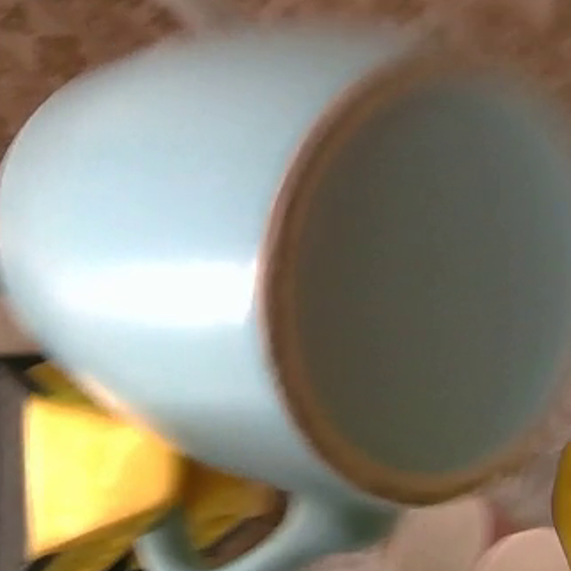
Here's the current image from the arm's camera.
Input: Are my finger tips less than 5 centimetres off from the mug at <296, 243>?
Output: yep
